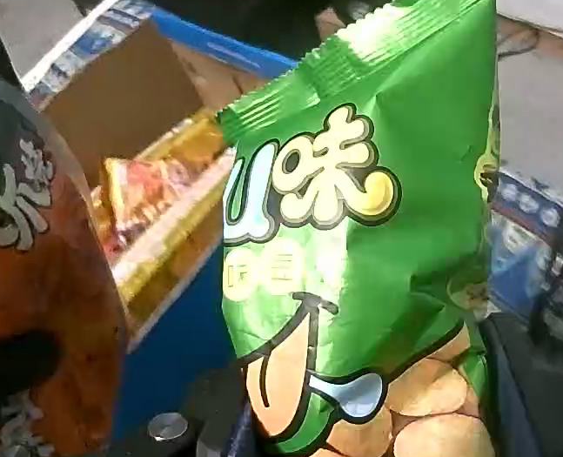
How far is the surface at (25, 236) from the surface at (172, 107)? (Unit: cm) No need to be exact. 38 centimetres
For the surface at (186, 141) and the surface at (25, 236), which is farther from the camera? The surface at (186, 141)
Relative to the camera, is the surface at (404, 193) nearer than the surface at (95, 271)? Answer yes or no. Yes
What's the straight distance from the surface at (404, 193) over to the surface at (186, 141)? (Unit: cm) No need to be exact. 36 centimetres
Where along the depth axis is the surface at (50, 308), counting from the camera? (Unit: cm) No need to be exact. 12 centimetres
If I'm looking through this camera, how far away is the surface at (65, 178)? (Unit: cm) No need to be exact. 12 centimetres
